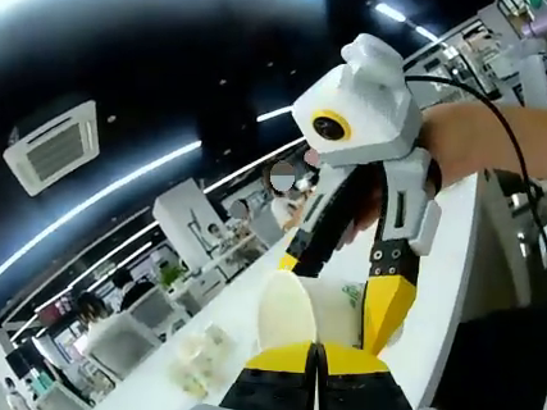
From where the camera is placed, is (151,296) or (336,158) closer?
(336,158)

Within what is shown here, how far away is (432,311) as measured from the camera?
0.278 m

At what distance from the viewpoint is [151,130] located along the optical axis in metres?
3.117

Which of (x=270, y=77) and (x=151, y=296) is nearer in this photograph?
(x=151, y=296)

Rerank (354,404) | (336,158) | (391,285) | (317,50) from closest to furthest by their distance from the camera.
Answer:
(354,404), (391,285), (336,158), (317,50)

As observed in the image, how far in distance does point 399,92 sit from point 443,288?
0.909 feet

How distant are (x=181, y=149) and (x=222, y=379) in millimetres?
4065

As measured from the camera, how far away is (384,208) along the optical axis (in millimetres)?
165

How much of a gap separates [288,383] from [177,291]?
3.083 metres

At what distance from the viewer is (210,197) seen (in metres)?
5.346

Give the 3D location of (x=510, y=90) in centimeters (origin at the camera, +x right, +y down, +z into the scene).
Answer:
(226.8, -121.9, 174.1)

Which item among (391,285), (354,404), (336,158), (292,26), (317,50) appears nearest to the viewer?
(354,404)

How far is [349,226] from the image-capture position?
22.7 centimetres

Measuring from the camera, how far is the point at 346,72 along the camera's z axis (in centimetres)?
15.9

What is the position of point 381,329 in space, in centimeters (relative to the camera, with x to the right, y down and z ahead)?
(5.8, 7.0, 13.1)

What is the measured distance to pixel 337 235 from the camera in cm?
22.5

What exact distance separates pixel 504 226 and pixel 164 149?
400.5 cm

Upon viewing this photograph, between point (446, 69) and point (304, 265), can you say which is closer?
point (304, 265)

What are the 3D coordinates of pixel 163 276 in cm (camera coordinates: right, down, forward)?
(-146.0, 88.6, 324.8)

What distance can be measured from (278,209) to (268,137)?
12.336 feet

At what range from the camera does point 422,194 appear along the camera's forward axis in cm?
14.8

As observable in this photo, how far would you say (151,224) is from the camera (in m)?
5.390

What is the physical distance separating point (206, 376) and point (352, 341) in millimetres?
407
